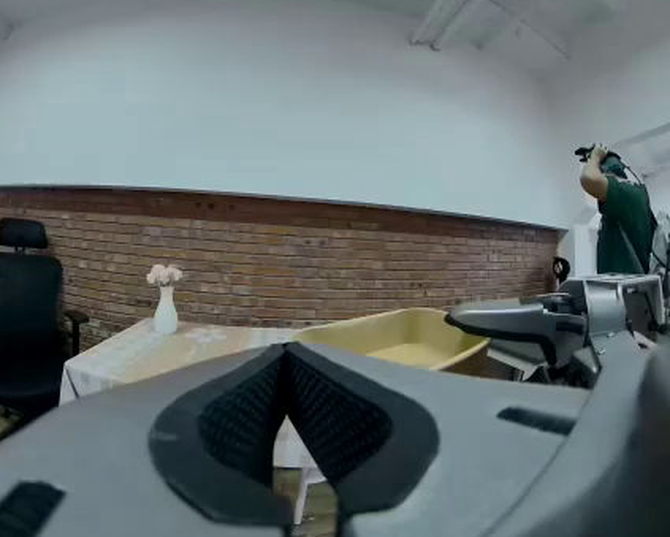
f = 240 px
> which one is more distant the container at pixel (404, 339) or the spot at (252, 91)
The spot at (252, 91) is the farther one.
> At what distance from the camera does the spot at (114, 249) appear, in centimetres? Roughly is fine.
Close to 104 cm.
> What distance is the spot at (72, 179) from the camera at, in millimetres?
That's 791 mm.
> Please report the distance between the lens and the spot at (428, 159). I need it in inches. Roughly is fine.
58 in.
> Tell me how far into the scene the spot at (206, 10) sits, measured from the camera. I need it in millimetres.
The spot at (206, 10) sits about 912 mm away.
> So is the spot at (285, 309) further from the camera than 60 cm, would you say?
Yep.
